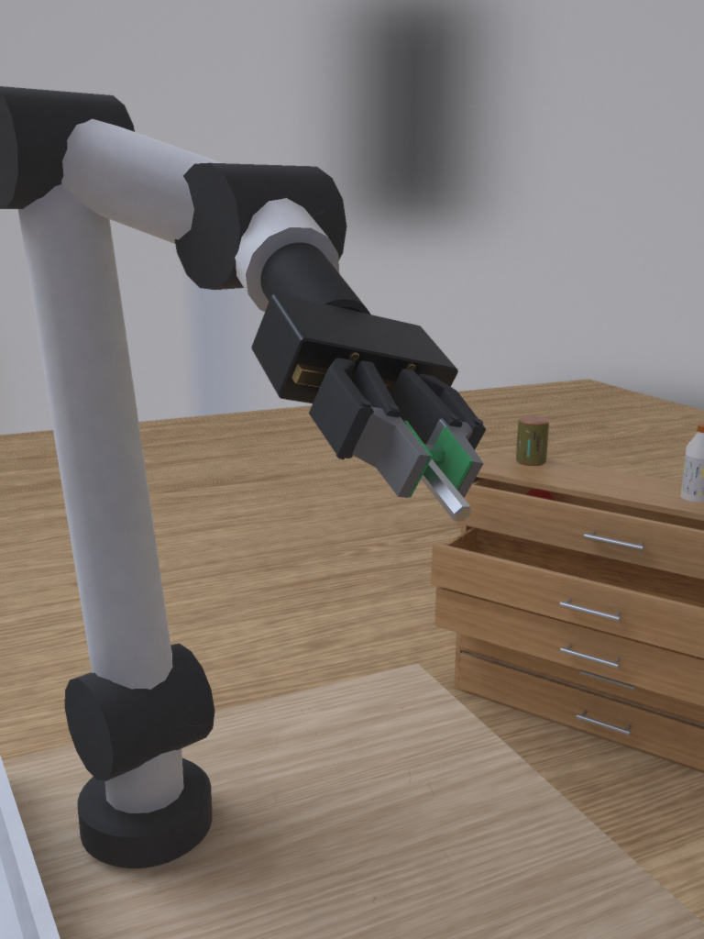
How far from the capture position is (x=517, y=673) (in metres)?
2.232

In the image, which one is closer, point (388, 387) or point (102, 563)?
point (388, 387)

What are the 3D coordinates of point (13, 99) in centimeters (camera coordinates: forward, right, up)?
(58.4, -21.6, 23.6)

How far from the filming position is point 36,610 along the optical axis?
9.161ft

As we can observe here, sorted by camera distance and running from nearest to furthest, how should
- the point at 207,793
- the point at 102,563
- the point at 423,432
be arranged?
the point at 423,432, the point at 102,563, the point at 207,793

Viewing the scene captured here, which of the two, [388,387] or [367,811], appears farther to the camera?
[367,811]

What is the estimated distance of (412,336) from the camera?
49.5 centimetres

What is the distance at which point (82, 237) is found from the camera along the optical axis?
2.030 ft

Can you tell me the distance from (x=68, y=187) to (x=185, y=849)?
0.487 meters

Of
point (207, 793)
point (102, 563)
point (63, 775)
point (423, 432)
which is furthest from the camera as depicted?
point (63, 775)

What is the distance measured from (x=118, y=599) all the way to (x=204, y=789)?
0.587 ft

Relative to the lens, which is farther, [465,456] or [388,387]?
[388,387]

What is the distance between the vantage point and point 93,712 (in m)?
0.658

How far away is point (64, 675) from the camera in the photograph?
2.418 metres

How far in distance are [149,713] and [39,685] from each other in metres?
1.867

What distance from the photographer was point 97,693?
654 mm

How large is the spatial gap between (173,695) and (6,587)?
2.485 meters

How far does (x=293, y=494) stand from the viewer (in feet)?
12.740

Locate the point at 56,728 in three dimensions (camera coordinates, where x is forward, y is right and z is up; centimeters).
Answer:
(217.8, -70.3, -61.5)

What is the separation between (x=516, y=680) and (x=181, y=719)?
1.680 metres

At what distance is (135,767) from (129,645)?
95mm

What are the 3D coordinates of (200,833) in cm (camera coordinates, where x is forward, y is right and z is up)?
(70.5, -11.7, -28.0)

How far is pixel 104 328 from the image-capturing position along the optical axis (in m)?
0.633
